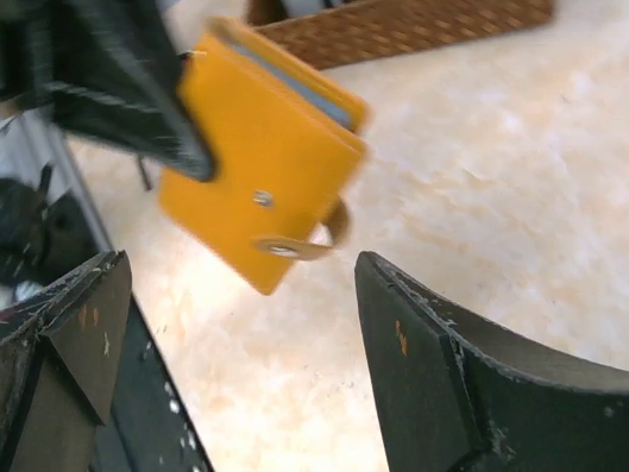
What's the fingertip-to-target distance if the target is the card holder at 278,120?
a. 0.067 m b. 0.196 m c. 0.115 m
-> a
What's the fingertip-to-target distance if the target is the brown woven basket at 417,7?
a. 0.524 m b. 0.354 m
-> b
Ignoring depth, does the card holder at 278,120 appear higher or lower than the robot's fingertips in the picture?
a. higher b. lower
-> a
